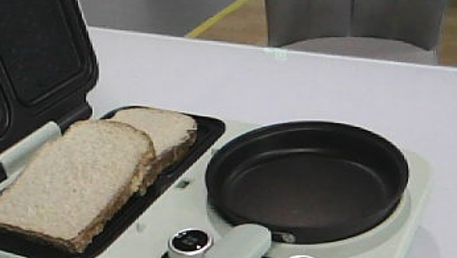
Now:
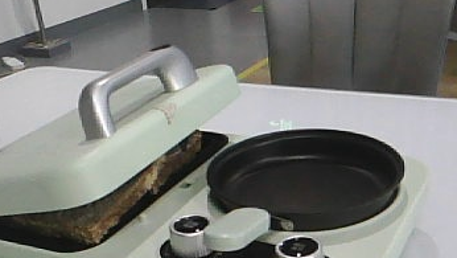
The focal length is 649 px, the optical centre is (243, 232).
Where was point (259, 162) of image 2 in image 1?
[258, 156]
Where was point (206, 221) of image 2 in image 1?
[206, 237]
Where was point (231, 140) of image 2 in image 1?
[228, 129]
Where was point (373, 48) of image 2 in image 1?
out of view
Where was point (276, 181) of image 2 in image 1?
[276, 179]
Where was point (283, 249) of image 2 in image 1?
out of view
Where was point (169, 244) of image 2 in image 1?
out of view
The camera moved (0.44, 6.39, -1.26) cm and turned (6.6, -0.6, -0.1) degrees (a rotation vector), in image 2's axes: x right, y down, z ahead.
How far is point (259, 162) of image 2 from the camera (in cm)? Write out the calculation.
Same point in image 1: (258, 156)
Lens distortion: small
Without the rotation = (258, 156) rotated by (-6.6, 0.6, 0.1) degrees = (265, 231)
Disparity in y = 231 − 162 = 69 px
Pixels from centre = 231 − 232 = -1 px
Depth = (focal length × move down − pixels from centre × move ahead) / disparity = (649 × 6.39 − (-1) × (-1.26)) / 69 = (4147.11 − 1.26) / 69 = 4145.85 / 69 = 60.1 cm
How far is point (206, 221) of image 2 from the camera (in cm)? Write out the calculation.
Same point in image 1: (206, 237)
Lens distortion: small
Without the rotation = (206, 237) rotated by (-6.6, 0.6, 0.1) degrees = (212, 312)
Disparity in y = 312 − 221 = 91 px
Pixels from centre = 312 − 232 = 80 px
Depth = (focal length × move down − pixels from centre × move ahead) / disparity = (649 × 6.39 − 80 × (-1.26)) / 91 = (4147.11 − (-100.8)) / 91 = 4247.91 / 91 = 46.7 cm
